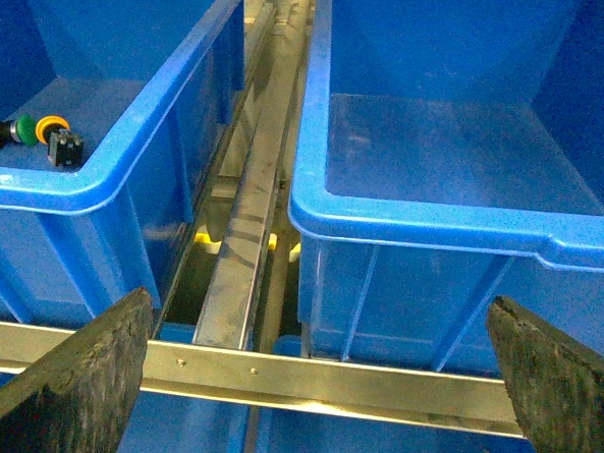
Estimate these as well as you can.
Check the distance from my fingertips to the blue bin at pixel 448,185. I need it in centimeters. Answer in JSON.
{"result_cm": 44.1}
